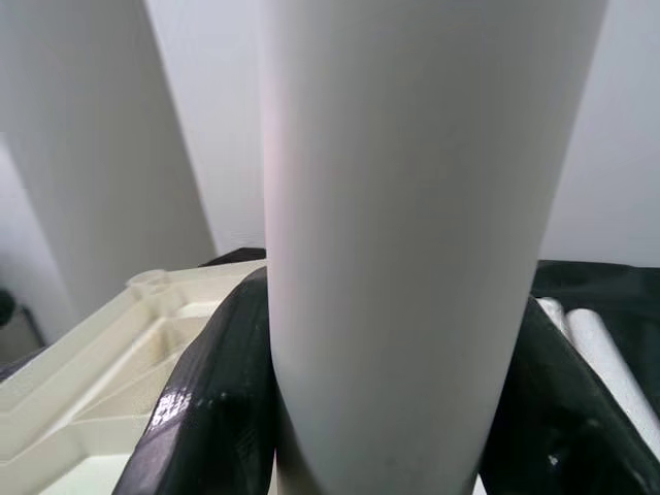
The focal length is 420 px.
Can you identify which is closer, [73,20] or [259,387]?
[259,387]

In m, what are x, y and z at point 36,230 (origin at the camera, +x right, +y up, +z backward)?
(-0.610, 0.023, -0.866)

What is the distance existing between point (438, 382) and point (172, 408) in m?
0.035

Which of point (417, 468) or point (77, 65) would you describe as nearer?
point (417, 468)

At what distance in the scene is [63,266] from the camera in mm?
881

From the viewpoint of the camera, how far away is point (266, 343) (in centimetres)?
6.2

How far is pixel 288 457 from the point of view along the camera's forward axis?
0.063 meters

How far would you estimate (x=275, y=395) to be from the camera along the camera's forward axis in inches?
2.43

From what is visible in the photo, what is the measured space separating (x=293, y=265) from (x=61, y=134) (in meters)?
0.988

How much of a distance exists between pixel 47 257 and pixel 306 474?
999mm

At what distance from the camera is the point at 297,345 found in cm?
5.6

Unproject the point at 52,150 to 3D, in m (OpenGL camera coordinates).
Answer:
(-0.564, 0.186, -0.846)

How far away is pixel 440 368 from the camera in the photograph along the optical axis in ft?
0.173

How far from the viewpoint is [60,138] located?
85.0cm

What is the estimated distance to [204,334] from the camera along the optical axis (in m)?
0.067

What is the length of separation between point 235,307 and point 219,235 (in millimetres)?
700

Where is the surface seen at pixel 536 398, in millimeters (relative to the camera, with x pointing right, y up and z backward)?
(28, -21, -56)

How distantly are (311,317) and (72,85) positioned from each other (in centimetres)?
100.5

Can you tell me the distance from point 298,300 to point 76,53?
1017mm

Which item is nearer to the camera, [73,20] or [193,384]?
[193,384]

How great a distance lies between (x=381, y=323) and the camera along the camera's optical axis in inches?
2.03
